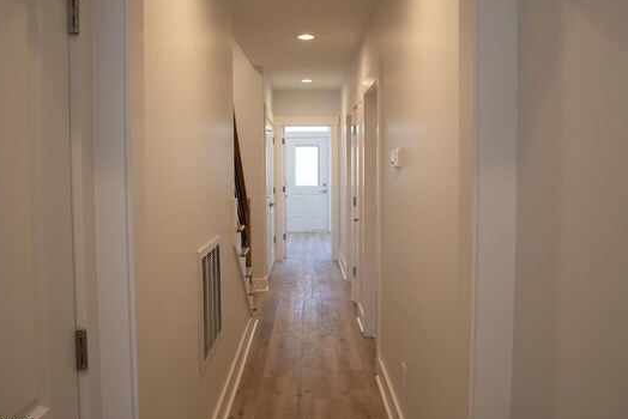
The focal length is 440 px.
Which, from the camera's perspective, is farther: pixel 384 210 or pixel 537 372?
pixel 384 210

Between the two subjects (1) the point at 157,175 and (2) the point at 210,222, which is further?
(2) the point at 210,222

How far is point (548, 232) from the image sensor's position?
1038 millimetres

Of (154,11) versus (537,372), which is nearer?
(537,372)

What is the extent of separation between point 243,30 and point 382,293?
8.18 ft

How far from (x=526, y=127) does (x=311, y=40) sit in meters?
3.33

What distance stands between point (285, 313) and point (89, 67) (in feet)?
12.2

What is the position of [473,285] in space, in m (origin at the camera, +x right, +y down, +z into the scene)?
(0.41, 0.20, 1.14)

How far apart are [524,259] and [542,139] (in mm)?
300

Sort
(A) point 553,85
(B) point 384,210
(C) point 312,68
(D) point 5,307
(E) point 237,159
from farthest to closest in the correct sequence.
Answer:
(C) point 312,68, (E) point 237,159, (B) point 384,210, (A) point 553,85, (D) point 5,307

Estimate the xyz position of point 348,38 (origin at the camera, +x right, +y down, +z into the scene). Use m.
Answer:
(0.32, -1.59, 4.02)

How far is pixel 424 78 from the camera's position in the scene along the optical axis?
1798mm

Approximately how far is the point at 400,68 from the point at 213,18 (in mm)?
1074

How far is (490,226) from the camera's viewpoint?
1123 millimetres

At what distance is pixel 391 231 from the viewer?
8.80ft

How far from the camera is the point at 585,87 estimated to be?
920mm

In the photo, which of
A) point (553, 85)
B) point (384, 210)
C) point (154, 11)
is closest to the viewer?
point (553, 85)

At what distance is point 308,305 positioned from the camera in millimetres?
4713

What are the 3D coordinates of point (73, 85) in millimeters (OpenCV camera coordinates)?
(-559, -289, 1004)

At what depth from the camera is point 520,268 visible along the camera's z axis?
1123 millimetres

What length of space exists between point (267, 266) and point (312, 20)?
309 cm

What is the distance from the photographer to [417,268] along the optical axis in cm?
200

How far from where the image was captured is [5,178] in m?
0.80
